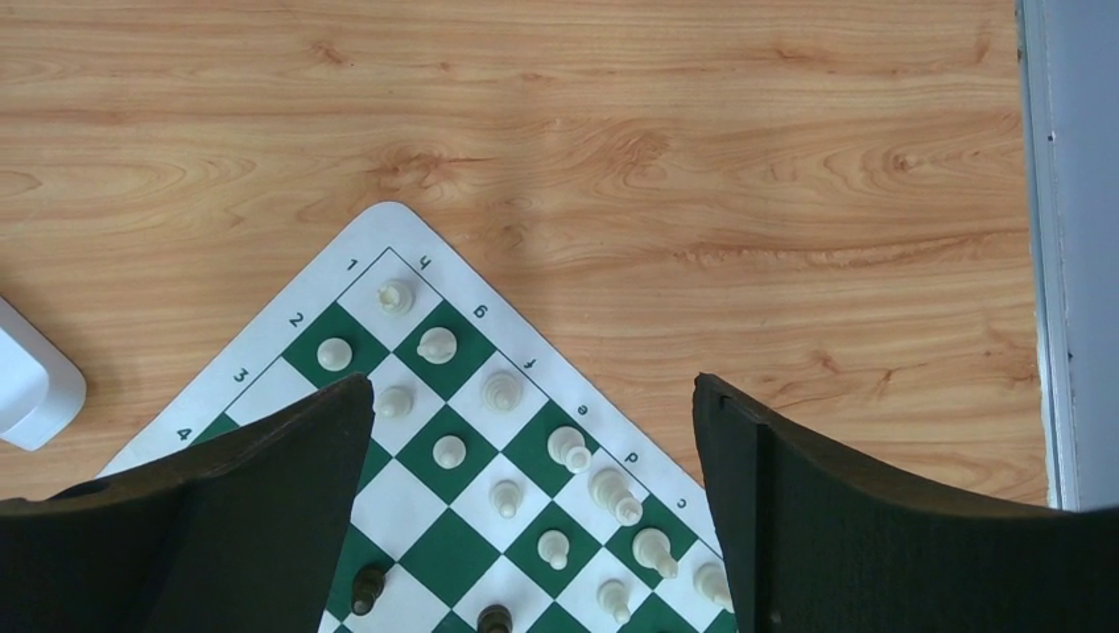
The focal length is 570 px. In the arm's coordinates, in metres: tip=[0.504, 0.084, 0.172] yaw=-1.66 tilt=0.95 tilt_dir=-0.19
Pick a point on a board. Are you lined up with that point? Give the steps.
Board: at (449, 526)
Where the gripper would land if it went straight down: (505, 373)
Gap right in the picture ≈ -0.027 m
Gap up in the picture ≈ -0.078 m
Picture right, in the arm's axes = (cos(yaw), sin(yaw)) = (cos(-1.66), sin(-1.66)) = (-0.089, -0.996)
Picture up, in the arm's axes = (-sin(yaw), cos(yaw)) = (0.996, -0.089)
Move = gap right × picture right + gap up × picture up = -0.027 × (-0.089, -0.996) + (-0.078) × (0.996, -0.089) = (-0.075, 0.034) m
Target = tip + move = (0.504, 0.084) + (-0.075, 0.034) = (0.429, 0.118) m
Length of the move = √((-0.075)² + 0.034²) = 0.082 m
Lined up (within 0.02 m)? 0.082 ≥ 0.02, so no
